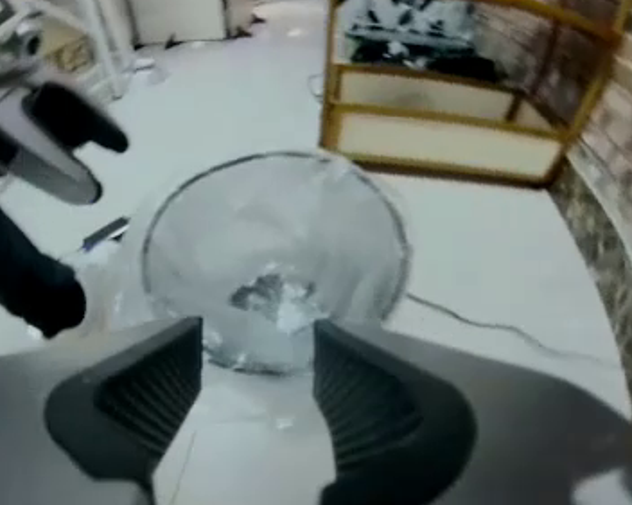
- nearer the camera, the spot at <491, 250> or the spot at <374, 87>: The spot at <491, 250>.
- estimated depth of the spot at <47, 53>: 510 millimeters.
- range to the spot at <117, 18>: 699 millimeters.
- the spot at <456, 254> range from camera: 559 millimeters.
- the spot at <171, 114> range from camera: 840 millimeters.
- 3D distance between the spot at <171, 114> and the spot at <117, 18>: 599 millimeters.
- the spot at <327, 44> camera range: 441 millimeters.
